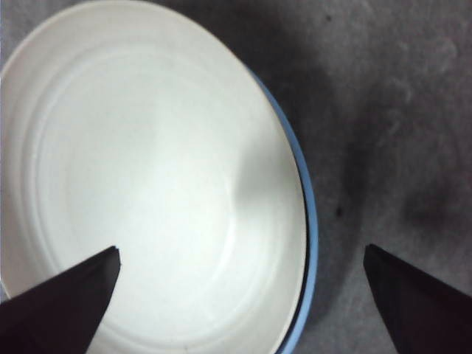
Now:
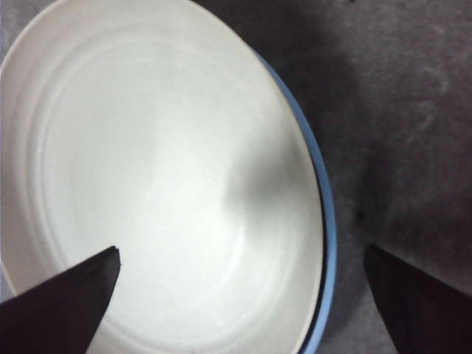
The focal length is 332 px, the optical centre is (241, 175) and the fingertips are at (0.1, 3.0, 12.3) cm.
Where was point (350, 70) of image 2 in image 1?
[328, 81]
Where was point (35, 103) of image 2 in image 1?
[32, 110]
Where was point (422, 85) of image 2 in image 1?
[390, 95]
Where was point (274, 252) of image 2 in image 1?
[262, 247]
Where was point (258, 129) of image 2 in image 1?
[246, 134]
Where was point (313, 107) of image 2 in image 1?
[296, 114]
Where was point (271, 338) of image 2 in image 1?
[260, 328]
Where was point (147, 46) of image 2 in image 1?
[144, 58]
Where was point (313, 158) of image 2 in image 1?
[296, 160]
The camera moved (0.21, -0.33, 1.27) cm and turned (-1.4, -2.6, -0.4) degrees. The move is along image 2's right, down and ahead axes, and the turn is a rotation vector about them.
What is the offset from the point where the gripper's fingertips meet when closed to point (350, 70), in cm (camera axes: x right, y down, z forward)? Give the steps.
Match in image 1: (328, 81)
Lens distortion: small
With the camera's turn undone = (328, 81) rotated by (1.4, 2.6, 0.4) degrees = (346, 72)
Disparity in x = 346 − 350 = -4 px, too small to triangulate
Depth ≈ 13.6 cm
Right of the camera = (x − centre x) × depth ÷ focal length = (350 − 241) × 13.6 ÷ 332 = 4.5 cm
Down from the camera = (y − centre y) × depth ÷ focal length = (70 − 175) × 13.6 ÷ 332 = -4.3 cm
Offset = (right, down, depth) − fingertips = (4.5, -4.3, 13.6) − (0.1, 3.0, 12.3) = (4.4, -7.3, 1.3) cm
Between the fingers? no
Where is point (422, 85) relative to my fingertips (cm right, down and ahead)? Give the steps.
Match in image 1: (390, 95)
Lens distortion: small
With the camera's turn undone = (390, 95) rotated by (1.4, 2.6, 0.4) degrees = (410, 86)
Disparity in x = 410 − 422 = -12 px
Pixels from centre = 410 − 241 = 169 px
Depth = (focal length × move right − pixels from centre × move ahead) ÷ disparity = (332 × 0.21 − 169 × 1.27) ÷ (-12) = (69.72 − 214.63) ÷ (-12) = -144.91 ÷ (-12) = 12.1 cm
Right of the camera = (x − centre x) × depth ÷ focal length = (422 − 241) × 12.1 ÷ 332 = 6.6 cm
Down from the camera = (y − centre y) × depth ÷ focal length = (85 − 175) × 12.1 ÷ 332 = -3.3 cm
Offset = (right, down, depth) − fingertips = (6.6, -3.3, 12.1) − (0.1, 3.0, 12.3) = (6.5, -6.3, -0.2) cm
Between the fingers? no
